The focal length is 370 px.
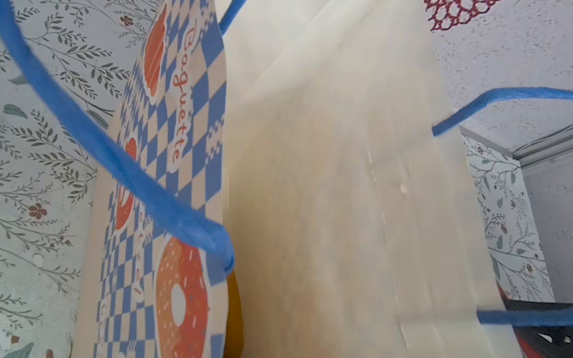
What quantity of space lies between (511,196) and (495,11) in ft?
1.129

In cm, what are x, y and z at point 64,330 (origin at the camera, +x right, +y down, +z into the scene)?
(-19.0, 12.2, 28.5)

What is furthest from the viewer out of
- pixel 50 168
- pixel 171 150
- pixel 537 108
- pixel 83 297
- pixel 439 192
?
pixel 537 108

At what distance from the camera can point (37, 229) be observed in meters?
0.296

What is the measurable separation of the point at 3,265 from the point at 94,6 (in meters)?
0.297

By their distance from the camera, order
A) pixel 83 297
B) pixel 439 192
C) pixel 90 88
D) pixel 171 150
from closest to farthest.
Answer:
pixel 171 150 → pixel 439 192 → pixel 83 297 → pixel 90 88

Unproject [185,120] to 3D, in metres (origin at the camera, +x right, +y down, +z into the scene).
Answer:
(-0.036, -0.019, 0.126)

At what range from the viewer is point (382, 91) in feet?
0.719

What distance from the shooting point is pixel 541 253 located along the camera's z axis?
79.2 centimetres

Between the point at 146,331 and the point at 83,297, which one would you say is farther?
the point at 83,297

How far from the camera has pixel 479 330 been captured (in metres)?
0.163

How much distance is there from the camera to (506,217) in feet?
2.507

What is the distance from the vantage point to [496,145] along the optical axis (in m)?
0.878

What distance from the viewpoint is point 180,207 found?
104 mm

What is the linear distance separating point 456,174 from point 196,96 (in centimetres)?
12.0

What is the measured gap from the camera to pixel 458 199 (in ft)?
0.579

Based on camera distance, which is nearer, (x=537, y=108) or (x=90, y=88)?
(x=90, y=88)

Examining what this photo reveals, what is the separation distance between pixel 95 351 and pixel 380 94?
218mm

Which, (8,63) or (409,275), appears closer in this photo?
(409,275)

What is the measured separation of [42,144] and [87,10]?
6.86 inches

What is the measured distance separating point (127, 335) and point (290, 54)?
0.590 feet

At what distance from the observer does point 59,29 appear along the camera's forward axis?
14.66 inches

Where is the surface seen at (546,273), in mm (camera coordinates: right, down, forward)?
(459, 161, 775)
